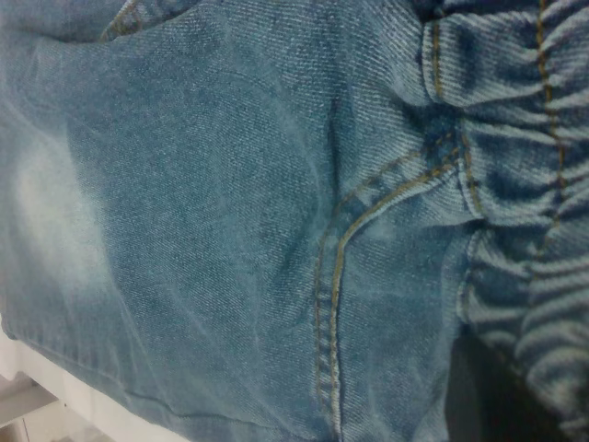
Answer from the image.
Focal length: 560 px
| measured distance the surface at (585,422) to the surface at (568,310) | 2.0 cm |
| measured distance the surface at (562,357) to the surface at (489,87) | 5.6 cm |
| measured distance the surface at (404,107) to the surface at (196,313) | 13.8 cm |
